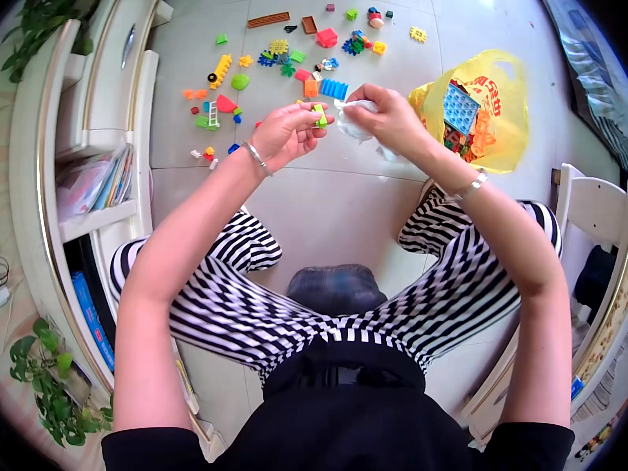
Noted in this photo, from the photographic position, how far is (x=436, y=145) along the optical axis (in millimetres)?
229

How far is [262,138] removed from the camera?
0.272 meters

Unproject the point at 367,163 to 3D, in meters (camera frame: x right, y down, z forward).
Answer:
(0.154, -0.203, 0.650)

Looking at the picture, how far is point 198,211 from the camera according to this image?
24.4cm

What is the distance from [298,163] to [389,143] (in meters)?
0.418

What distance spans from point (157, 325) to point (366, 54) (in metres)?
0.765

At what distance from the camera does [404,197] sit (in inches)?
26.26

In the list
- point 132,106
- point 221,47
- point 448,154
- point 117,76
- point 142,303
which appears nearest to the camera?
point 142,303

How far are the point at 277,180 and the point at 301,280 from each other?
0.924 ft

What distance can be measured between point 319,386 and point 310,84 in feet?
2.207

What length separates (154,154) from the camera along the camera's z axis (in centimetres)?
64.3

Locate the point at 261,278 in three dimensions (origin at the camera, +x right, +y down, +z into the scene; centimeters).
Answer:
(-15.8, 13.1, 71.7)

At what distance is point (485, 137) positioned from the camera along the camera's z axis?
480 millimetres

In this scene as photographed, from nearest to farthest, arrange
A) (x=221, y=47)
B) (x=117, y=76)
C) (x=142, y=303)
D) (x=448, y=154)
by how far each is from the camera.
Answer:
(x=142, y=303) < (x=448, y=154) < (x=117, y=76) < (x=221, y=47)

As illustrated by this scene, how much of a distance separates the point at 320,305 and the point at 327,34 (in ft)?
2.281

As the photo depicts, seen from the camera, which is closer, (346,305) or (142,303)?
(142,303)

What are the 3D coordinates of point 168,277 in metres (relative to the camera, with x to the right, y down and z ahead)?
(-0.154, 0.044, 0.221)

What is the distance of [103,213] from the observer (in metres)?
0.438

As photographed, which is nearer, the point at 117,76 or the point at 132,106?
the point at 117,76

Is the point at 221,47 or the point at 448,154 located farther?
the point at 221,47

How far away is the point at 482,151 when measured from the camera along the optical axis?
479mm

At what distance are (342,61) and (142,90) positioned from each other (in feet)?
1.941

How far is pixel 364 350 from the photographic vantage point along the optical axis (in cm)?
33.1
